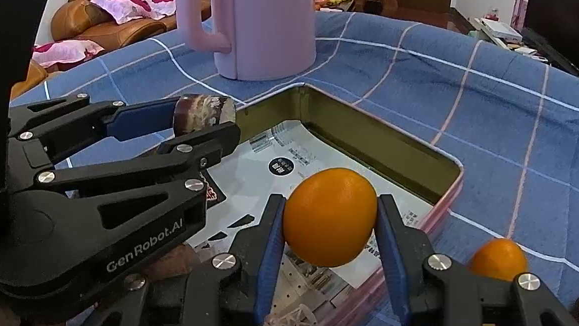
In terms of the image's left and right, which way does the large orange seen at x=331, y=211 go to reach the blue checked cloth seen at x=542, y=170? right
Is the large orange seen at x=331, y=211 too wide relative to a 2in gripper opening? no
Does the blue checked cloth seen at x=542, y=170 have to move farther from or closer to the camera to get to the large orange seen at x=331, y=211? closer
